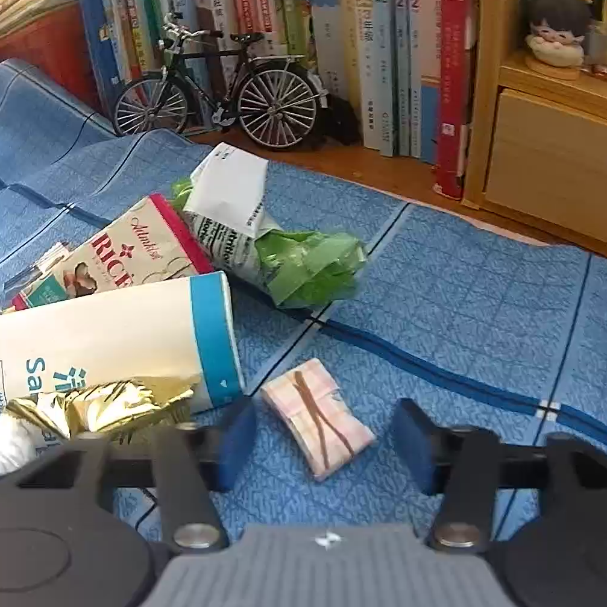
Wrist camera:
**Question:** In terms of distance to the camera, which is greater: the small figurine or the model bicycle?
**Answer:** the model bicycle

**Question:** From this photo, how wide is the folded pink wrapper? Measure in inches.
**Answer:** 0.9 inches

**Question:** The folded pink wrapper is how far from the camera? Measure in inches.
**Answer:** 6.1 inches

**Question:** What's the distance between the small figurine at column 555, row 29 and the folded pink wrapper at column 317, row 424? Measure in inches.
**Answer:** 8.6 inches

